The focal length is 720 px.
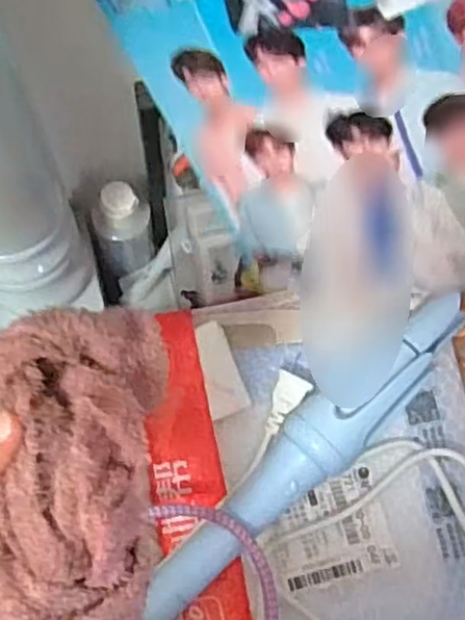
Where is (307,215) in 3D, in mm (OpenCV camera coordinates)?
(44, -55, 445)

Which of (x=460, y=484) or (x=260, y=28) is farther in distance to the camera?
(x=460, y=484)

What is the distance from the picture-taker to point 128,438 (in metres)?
0.292

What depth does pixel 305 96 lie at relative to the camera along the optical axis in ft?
1.222

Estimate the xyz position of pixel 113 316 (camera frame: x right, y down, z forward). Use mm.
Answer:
(-55, 4, 327)

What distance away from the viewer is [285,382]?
0.517m

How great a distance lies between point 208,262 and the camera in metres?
0.524

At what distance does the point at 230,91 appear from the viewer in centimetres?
37.9

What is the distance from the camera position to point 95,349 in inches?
12.10

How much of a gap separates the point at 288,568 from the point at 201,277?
21.9 cm

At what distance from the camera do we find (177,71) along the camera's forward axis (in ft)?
1.249

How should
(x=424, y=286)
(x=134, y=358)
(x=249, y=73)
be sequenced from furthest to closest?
1. (x=424, y=286)
2. (x=249, y=73)
3. (x=134, y=358)

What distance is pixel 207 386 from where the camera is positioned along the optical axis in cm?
52.1

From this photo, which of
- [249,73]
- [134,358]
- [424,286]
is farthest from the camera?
[424,286]

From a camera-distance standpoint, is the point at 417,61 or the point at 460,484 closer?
the point at 417,61

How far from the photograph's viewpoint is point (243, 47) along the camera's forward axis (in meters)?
0.356

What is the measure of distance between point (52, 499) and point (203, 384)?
0.817ft

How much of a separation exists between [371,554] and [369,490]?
0.044 m

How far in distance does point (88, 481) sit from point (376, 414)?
0.259 meters

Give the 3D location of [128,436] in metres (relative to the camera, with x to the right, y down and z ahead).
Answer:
(-0.043, 0.053, 0.292)

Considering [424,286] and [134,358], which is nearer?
[134,358]

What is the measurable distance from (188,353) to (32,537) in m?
0.263

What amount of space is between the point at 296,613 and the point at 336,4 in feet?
1.235
